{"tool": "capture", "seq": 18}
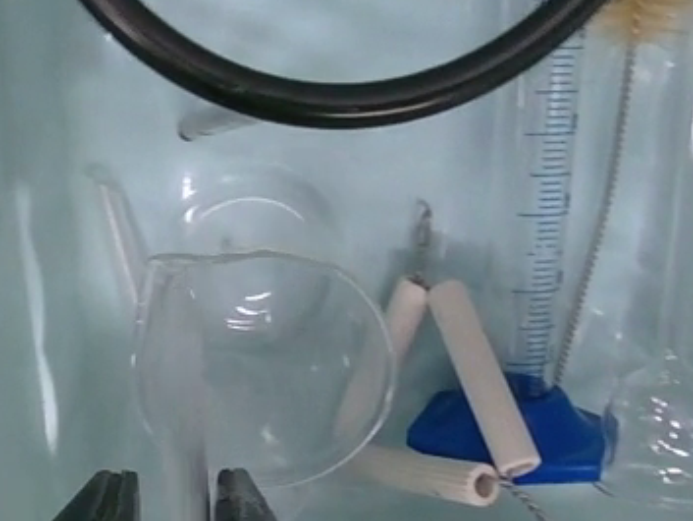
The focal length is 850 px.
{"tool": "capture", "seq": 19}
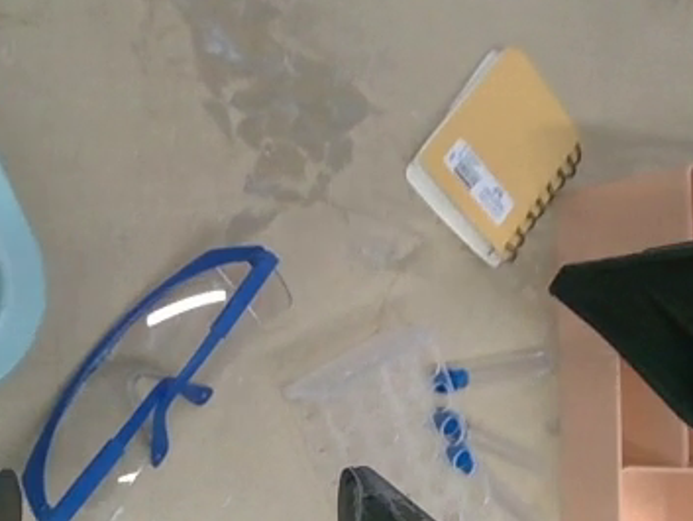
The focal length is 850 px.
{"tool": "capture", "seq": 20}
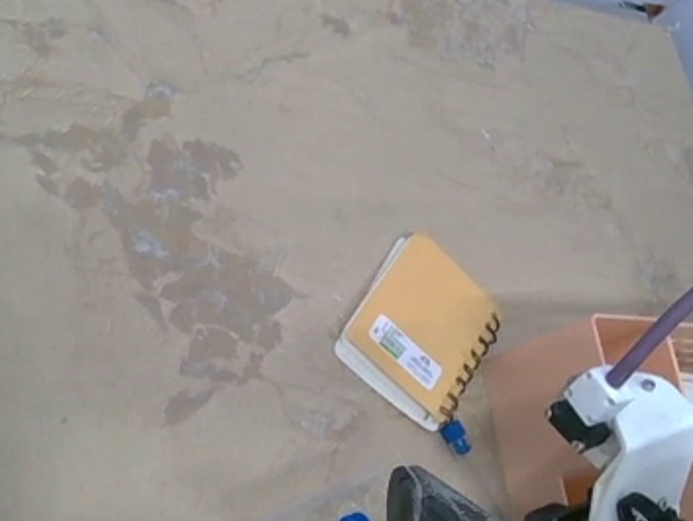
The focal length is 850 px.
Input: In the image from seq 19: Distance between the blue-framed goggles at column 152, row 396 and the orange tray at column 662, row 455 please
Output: Looks like 308 millimeters.
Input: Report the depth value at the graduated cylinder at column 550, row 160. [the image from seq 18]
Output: Depth: 244 millimeters.
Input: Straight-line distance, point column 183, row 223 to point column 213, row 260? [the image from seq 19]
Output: roughly 23 millimeters
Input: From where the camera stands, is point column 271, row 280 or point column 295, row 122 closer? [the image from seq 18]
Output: Point column 295, row 122 is in front.
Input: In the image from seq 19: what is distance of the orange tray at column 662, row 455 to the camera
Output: Somewhere near 503 millimeters.
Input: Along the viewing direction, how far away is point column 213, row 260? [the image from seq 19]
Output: The camera is 403 millimeters from point column 213, row 260.
